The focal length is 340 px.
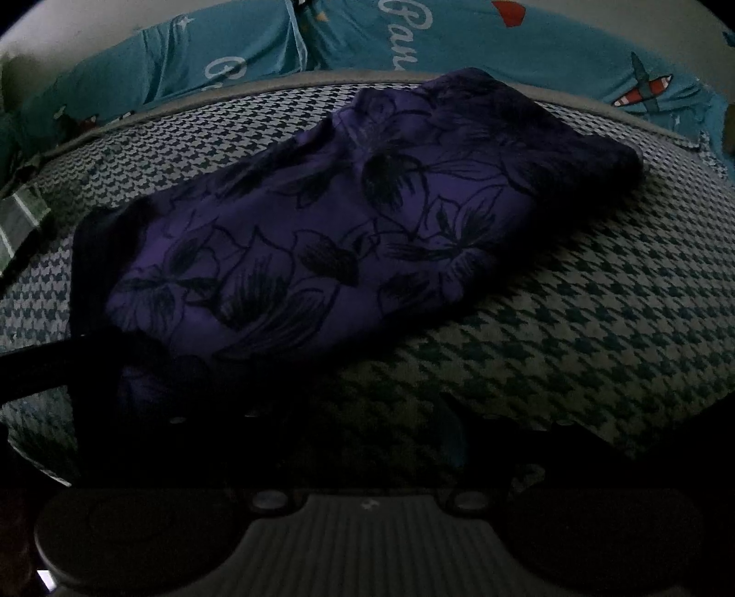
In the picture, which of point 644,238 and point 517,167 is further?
point 644,238

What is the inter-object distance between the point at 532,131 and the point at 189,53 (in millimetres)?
528

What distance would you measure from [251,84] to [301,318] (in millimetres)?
452

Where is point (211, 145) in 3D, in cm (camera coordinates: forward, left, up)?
(32.4, 18.0, 19.6)

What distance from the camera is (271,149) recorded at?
27.0cm

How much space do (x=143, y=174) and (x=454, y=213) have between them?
0.349m

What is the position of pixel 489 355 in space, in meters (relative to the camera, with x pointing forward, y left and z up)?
(0.175, -0.064, -0.020)

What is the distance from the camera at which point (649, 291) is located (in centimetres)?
19.7

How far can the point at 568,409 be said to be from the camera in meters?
0.155

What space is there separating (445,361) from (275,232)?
135 millimetres

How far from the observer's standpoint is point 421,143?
9.64 inches

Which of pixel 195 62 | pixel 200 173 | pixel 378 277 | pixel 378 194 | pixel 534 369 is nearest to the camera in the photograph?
pixel 534 369

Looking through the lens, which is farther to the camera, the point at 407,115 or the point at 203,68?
the point at 203,68

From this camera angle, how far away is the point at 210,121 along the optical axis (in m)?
0.363

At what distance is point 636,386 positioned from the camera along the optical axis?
0.518 feet

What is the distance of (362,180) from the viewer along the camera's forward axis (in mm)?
237

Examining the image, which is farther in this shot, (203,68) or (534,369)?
(203,68)

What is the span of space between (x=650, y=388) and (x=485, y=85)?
0.329m

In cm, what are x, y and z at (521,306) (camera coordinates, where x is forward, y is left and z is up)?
(19.2, -9.1, 0.7)

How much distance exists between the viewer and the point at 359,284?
188 mm

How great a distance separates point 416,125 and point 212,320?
0.221m

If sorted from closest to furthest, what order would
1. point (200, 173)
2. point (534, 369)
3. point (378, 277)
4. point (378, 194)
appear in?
point (534, 369) < point (378, 277) < point (378, 194) < point (200, 173)

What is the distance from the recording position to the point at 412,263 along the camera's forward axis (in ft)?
0.652
